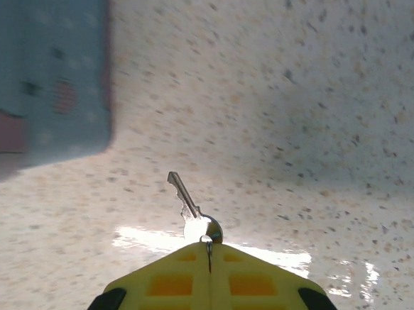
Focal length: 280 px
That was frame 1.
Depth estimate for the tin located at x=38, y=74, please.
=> About 0.102 metres.
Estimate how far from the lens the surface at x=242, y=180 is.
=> I'd estimate 0.140 metres.
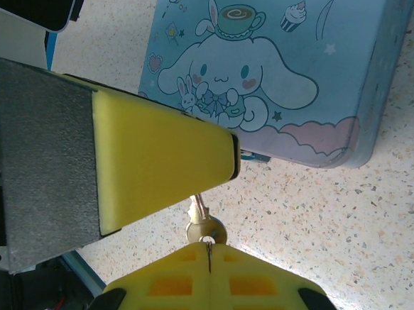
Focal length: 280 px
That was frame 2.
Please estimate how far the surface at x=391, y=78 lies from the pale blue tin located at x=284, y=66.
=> About 0.082 metres.
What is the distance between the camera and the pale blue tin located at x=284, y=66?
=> Looks like 0.152 metres.
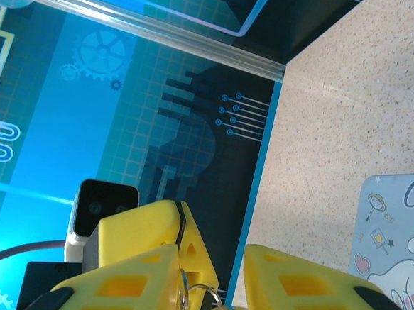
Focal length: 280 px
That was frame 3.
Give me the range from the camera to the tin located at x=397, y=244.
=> Estimated at 0.209 metres.
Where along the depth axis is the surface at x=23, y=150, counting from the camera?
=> About 0.688 metres from the camera.
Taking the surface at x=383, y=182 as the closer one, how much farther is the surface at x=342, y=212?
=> By about 0.150 metres.
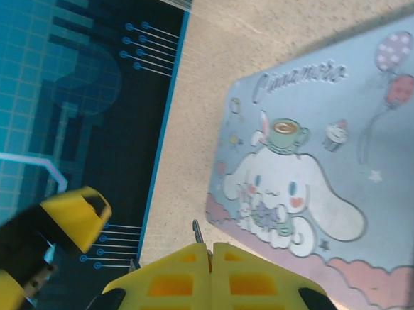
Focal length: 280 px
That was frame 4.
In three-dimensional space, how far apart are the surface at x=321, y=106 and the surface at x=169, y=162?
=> Close to 0.498 metres.
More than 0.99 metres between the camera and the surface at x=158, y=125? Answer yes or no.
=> No.
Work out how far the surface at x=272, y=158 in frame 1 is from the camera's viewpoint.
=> Looks like 0.135 metres.
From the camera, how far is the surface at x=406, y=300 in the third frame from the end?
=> About 0.169 metres.
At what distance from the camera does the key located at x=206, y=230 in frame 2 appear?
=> Around 0.099 metres.
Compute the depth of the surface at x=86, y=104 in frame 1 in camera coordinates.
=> Approximately 0.131 metres.
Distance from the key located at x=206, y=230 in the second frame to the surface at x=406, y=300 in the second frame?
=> ~0.154 metres
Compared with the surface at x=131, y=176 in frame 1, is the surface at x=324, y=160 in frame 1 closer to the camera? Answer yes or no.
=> Yes.
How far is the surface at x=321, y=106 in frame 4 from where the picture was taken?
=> The surface at x=321, y=106 in frame 4 sits about 0.151 metres away.
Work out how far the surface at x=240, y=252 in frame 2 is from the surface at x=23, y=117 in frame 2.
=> My estimate is 0.067 metres.
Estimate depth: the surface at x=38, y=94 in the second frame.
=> Its depth is about 0.065 metres.
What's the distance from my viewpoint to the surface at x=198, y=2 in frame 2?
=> About 0.199 metres from the camera.
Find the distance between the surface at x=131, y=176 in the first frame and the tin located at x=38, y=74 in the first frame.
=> Looks like 0.072 metres.
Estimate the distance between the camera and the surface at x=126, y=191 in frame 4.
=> Maybe 0.751 metres.
